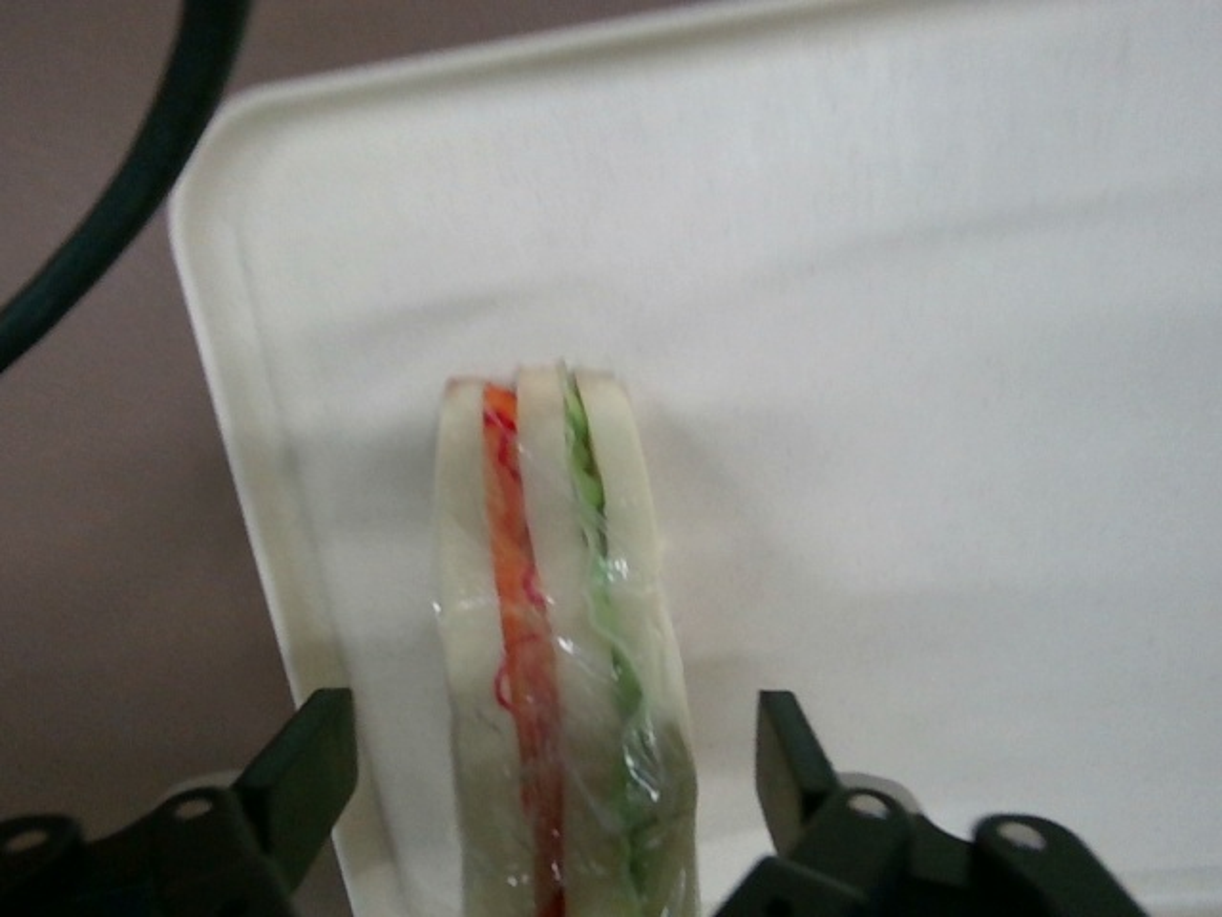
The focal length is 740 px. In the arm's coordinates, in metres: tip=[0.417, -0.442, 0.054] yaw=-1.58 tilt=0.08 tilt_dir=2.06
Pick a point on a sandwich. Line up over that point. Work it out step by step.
Sandwich: pixel (554, 650)
Spot straight below the gripper: (561, 705)
Gap right in the picture ≈ 0.001 m
Gap up in the picture ≈ 0.020 m
Picture right, in the arm's axes = (cos(yaw), sin(yaw)) = (cos(-1.58), sin(-1.58)) = (-0.009, -1.000)
Picture up, in the arm's axes = (-sin(yaw), cos(yaw)) = (1.000, -0.009)
Move = gap right × picture right + gap up × picture up = 0.001 × (-0.009, -1.000) + 0.020 × (1.000, -0.009) = (0.020, -0.001) m
Target = tip + move = (0.417, -0.442) + (0.020, -0.001) = (0.437, -0.443) m
Distance to move = √(0.020² + (-0.001)²) = 0.02002 m
Already lined up (within 0.02 m)? 0.02002 ≥ 0.02, so no
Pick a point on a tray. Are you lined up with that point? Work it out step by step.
Tray: pixel (919, 306)
Spot straight below the gripper: (561, 705)
Gap right in the picture ≈ 0.086 m
Gap up in the picture ≈ 0.086 m
Picture right, in the arm's axes = (cos(yaw), sin(yaw)) = (cos(-1.58), sin(-1.58)) = (-0.009, -1.000)
Picture up, in the arm's axes = (-sin(yaw), cos(yaw)) = (1.000, -0.009)
Move = gap right × picture right + gap up × picture up = 0.086 × (-0.009, -1.000) + 0.086 × (1.000, -0.009) = (0.085, -0.087) m
Target = tip + move = (0.417, -0.442) + (0.085, -0.087) = (0.502, -0.529) m
Distance to move = √(0.085² + (-0.087)²) = 0.122 m
Lined up (within 0.02 m)? 0.122 ≥ 0.02, so no
